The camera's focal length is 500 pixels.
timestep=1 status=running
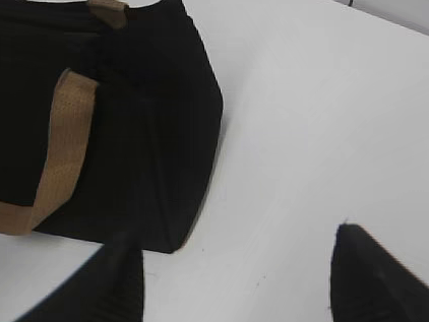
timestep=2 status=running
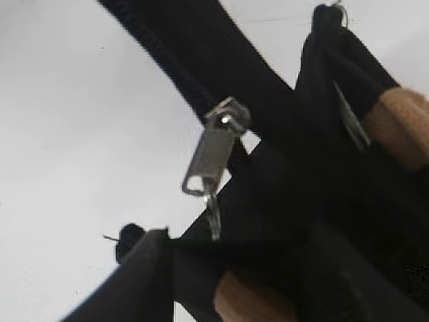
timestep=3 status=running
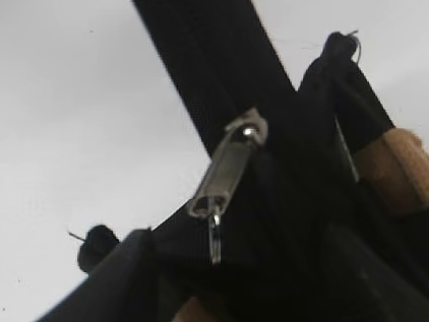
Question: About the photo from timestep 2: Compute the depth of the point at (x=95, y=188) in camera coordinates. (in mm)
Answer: Estimated at 352 mm.

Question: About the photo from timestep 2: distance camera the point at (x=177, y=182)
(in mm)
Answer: About 343 mm.

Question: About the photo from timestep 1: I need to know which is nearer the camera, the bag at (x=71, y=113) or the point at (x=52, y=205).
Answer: Pretty sure it's the bag at (x=71, y=113).

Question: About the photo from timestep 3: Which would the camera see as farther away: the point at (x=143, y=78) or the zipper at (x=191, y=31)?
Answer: That's the point at (x=143, y=78).

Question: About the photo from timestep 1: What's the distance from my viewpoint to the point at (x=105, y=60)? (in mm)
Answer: About 322 mm.

